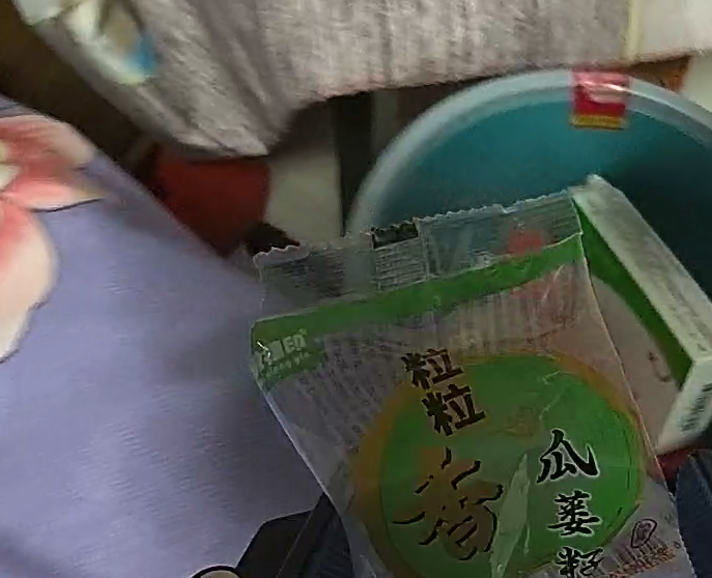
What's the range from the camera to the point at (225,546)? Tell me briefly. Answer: The camera depth at the point at (225,546) is 0.173 m.
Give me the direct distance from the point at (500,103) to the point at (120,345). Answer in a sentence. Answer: The Euclidean distance from the point at (500,103) to the point at (120,345) measures 0.220 m.
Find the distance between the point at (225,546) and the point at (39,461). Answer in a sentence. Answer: The point at (225,546) and the point at (39,461) are 0.075 m apart.
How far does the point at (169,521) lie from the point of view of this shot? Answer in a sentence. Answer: The point at (169,521) appears at a camera distance of 0.178 m.
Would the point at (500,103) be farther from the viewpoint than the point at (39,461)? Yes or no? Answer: Yes
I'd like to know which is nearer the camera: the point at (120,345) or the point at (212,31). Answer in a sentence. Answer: The point at (120,345) and the point at (212,31) differ in depth, and the closer of them is the point at (120,345).
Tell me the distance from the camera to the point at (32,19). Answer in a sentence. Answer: Relative to the camera, the point at (32,19) sits at a depth of 0.436 m.
